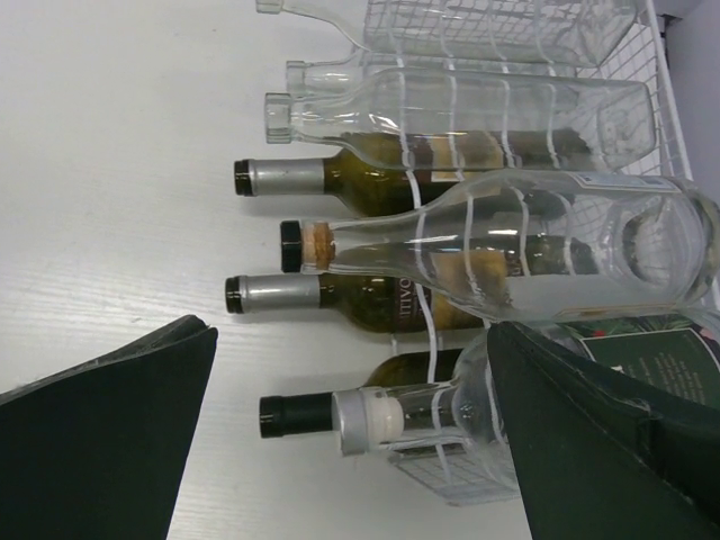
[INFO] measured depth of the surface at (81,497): 8.0 cm.
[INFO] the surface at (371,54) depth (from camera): 33.6 cm.
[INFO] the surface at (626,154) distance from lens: 34.6 cm.
